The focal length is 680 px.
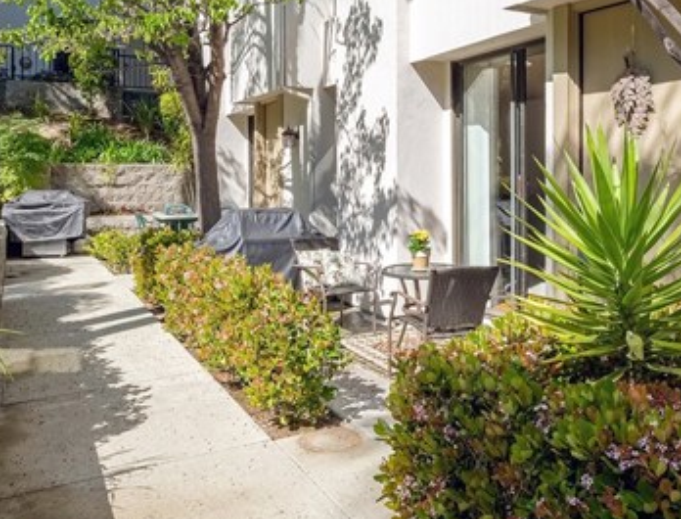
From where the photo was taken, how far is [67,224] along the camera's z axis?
15301mm

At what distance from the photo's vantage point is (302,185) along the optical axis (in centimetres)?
1294

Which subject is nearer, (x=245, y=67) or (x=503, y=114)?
(x=503, y=114)

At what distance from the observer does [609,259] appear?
10.4 ft

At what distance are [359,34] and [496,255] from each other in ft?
12.4

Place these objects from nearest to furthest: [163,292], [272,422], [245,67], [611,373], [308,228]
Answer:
[611,373] < [272,422] < [163,292] < [308,228] < [245,67]

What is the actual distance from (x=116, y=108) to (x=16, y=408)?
1751 centimetres

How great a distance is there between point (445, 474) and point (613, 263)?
125cm

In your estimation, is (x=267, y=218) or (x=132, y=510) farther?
(x=267, y=218)

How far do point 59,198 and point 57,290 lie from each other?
527cm

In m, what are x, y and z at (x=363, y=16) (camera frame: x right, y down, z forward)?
(0.32, -3.40, 9.16)

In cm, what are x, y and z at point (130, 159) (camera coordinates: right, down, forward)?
(-585, -286, 1945)

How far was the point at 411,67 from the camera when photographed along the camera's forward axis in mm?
8427

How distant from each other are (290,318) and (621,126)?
3263 millimetres

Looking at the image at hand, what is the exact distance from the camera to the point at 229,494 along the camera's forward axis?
168 inches

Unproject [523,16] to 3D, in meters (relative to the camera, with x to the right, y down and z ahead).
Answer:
(1.87, -2.48, 6.55)

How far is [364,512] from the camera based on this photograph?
4.01 metres

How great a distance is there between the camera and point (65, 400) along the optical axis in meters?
6.00

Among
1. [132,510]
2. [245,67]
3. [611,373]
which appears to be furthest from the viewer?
[245,67]

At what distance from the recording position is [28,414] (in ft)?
18.8

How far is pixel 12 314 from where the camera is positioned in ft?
30.4

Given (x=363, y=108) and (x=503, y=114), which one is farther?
(x=363, y=108)

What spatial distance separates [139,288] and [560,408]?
826 centimetres
